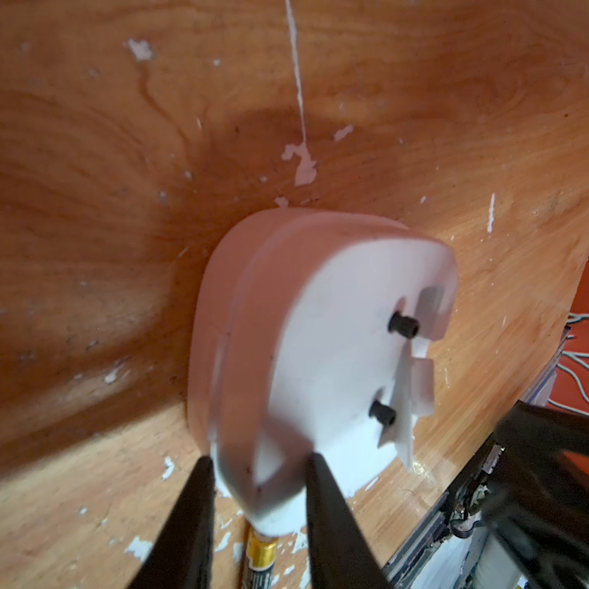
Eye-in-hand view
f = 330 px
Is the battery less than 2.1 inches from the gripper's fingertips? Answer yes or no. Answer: no
